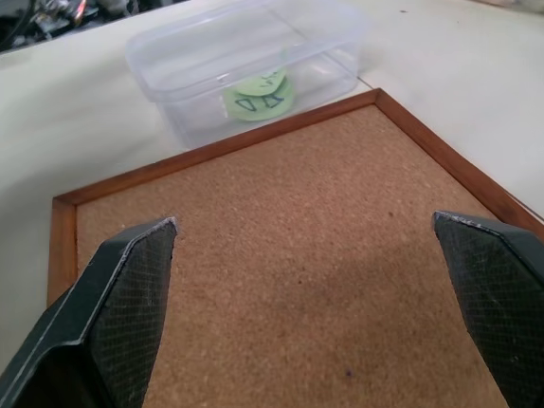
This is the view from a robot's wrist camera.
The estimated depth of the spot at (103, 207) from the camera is 11 in.
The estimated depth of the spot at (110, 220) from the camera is 11 in.
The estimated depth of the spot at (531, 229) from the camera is 9 in.
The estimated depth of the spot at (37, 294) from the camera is 10 in.
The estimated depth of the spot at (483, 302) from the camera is 3 in.
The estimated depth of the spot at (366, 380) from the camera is 7 in.
